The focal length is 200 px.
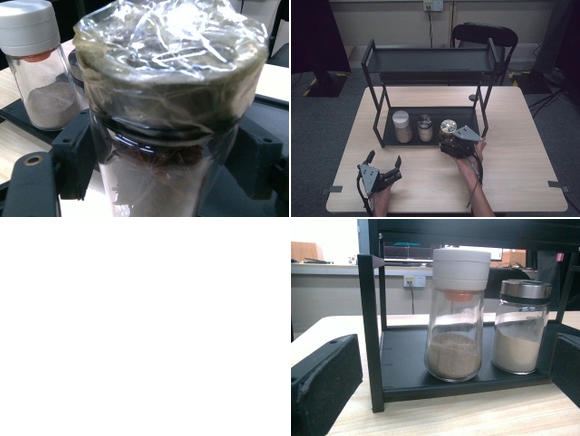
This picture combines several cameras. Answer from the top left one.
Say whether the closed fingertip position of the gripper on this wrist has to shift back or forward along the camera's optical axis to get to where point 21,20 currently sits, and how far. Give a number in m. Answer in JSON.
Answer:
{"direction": "forward", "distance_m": 0.043}

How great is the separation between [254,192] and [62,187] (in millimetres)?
71

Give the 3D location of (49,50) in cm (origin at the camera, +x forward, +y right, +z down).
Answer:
(18.1, -8.8, -5.4)

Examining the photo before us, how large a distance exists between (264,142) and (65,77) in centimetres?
19.1

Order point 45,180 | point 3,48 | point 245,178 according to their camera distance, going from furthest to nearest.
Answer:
point 3,48 > point 245,178 > point 45,180

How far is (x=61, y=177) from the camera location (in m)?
0.068

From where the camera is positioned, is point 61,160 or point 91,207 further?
point 91,207

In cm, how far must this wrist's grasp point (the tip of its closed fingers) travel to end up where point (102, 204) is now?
11.4

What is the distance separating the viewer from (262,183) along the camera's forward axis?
0.073 metres

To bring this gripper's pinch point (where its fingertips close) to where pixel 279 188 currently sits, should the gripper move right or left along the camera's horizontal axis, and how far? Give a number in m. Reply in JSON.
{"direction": "right", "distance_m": 0.039}

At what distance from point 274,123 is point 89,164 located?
0.237 meters

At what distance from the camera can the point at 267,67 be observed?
14.31 inches

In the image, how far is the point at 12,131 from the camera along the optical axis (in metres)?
0.250

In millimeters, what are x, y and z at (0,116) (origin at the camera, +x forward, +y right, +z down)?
(260, -195, 12)

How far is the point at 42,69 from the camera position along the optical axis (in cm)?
18.4

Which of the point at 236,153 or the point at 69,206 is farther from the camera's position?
the point at 69,206

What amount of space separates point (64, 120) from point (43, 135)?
3.1 cm

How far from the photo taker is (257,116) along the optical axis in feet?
0.813

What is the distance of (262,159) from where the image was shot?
0.070 m

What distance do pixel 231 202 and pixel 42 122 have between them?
8.27 inches

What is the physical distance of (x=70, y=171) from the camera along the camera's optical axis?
0.070m

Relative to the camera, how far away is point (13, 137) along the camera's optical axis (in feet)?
0.791

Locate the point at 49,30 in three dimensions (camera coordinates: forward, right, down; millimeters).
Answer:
(173, -84, -69)

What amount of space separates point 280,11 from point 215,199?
3.010 feet

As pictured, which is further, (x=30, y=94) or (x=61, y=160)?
(x=30, y=94)

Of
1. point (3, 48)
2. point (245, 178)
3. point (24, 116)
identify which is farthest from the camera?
point (24, 116)

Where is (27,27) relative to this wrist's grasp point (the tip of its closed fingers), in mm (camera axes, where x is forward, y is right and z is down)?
(47, -103, -74)
